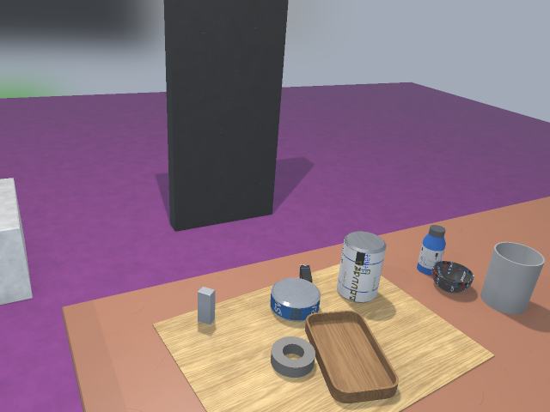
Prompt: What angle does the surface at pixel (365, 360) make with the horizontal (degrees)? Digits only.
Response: 0

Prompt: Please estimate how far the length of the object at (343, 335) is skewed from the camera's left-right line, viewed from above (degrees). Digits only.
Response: 78

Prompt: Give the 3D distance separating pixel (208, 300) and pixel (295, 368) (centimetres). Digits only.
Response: 17.4

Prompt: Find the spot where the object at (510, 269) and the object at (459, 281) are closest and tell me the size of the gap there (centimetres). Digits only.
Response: 1.9

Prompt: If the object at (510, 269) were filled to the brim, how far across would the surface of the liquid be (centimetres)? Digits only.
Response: 7.7

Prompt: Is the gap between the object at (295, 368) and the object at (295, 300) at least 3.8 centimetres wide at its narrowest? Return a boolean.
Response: True

